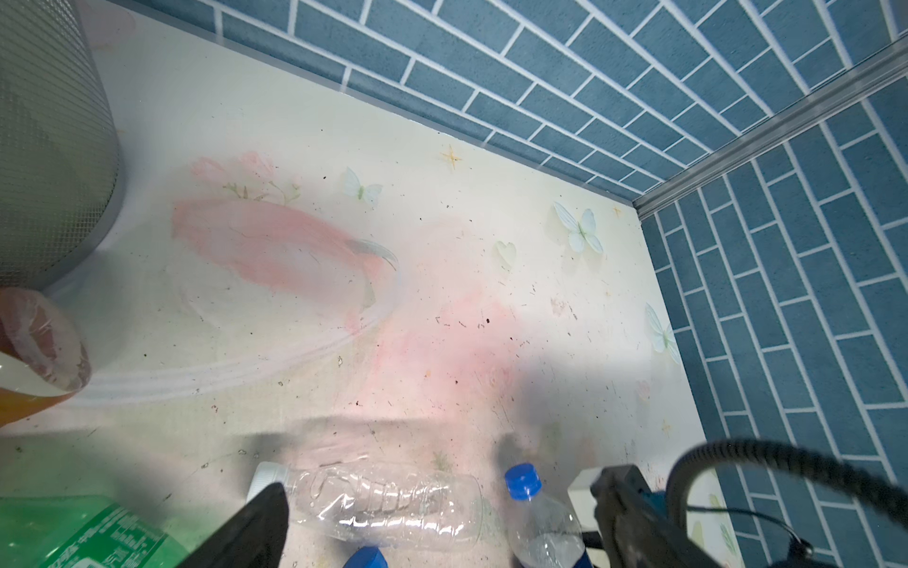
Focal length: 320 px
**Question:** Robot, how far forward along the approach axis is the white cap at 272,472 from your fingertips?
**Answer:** 0.09m

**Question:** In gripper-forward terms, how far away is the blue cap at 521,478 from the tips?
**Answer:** 0.14m

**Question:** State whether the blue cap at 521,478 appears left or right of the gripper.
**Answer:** right

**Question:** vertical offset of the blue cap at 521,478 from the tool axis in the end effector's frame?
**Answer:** down: 0.18m

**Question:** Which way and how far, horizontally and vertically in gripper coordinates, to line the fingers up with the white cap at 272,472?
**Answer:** left: 0.11m; down: 0.10m

